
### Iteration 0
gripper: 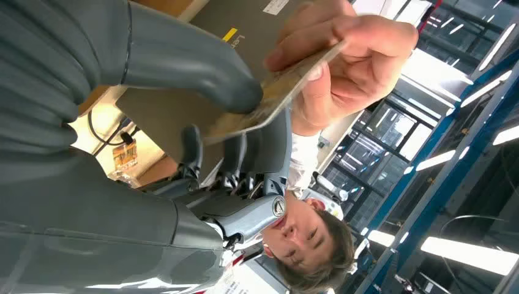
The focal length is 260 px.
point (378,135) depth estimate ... 4.96 metres.
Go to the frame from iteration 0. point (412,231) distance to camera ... 3.67 metres.
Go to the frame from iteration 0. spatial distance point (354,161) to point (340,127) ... 1.90 metres.

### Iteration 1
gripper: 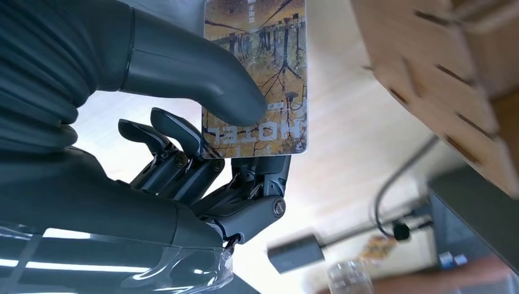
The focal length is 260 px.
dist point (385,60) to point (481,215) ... 0.18 metres.
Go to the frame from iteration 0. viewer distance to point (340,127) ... 3.35 metres.

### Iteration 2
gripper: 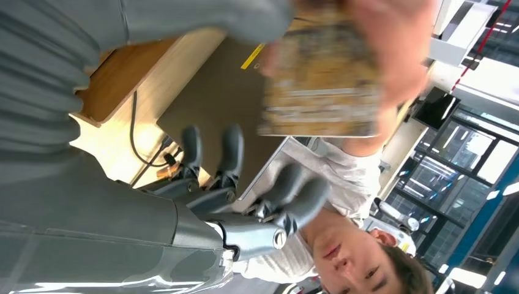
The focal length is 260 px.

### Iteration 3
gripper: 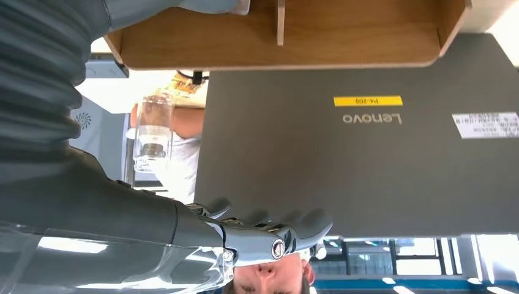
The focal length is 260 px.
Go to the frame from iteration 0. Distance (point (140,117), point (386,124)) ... 5.23 metres.

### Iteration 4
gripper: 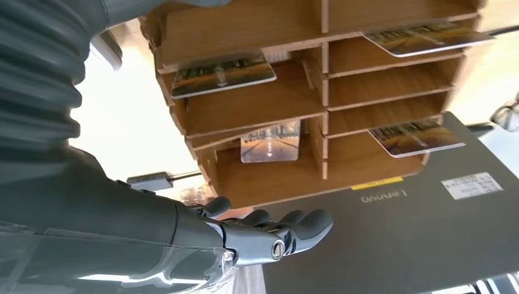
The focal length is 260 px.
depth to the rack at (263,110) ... 0.20 metres.
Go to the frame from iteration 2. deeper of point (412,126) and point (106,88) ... Point (412,126).
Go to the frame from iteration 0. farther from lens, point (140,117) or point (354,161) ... Point (354,161).
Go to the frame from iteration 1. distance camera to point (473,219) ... 0.24 metres.
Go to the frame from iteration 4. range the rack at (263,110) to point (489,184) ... 0.36 metres.
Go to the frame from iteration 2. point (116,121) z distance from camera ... 0.41 metres.
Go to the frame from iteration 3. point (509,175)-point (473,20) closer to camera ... Point (509,175).
